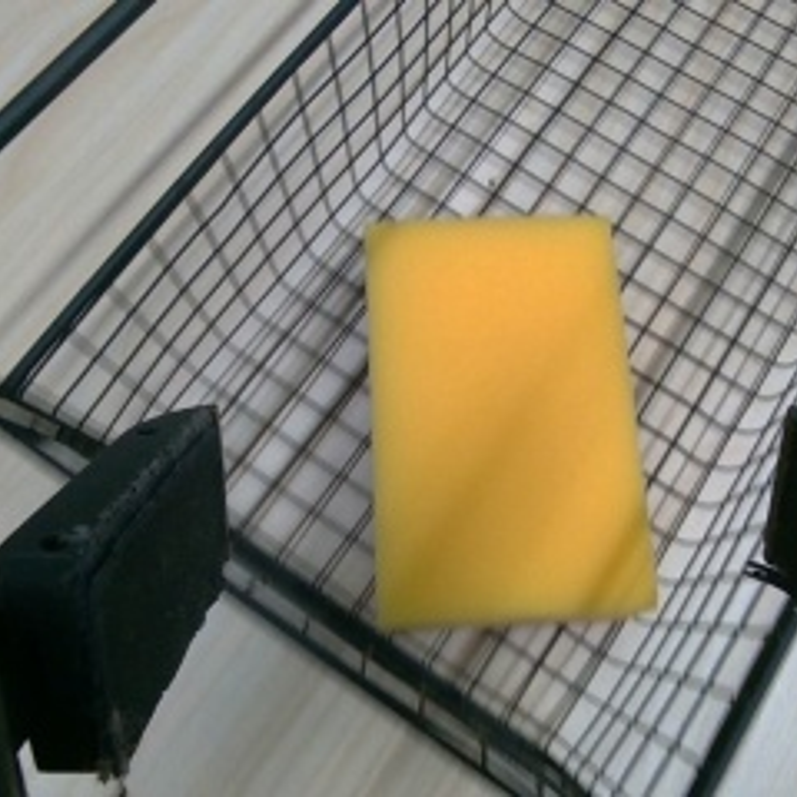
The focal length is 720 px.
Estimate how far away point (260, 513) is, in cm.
20.8
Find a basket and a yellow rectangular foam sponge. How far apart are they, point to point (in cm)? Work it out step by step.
Basket: at (795, 141), depth ≈ 24.8 cm
Yellow rectangular foam sponge: at (506, 459), depth ≈ 17.9 cm
Difference across the image ≈ 15.0 cm
Depth difference = 24.8 - 17.9 = 6.9 cm
Straight-line distance = √(difference across the image² + depth difference²) = √(15.0² + 6.9²) = 16.5 cm
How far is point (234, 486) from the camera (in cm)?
20.9
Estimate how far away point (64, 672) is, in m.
0.064
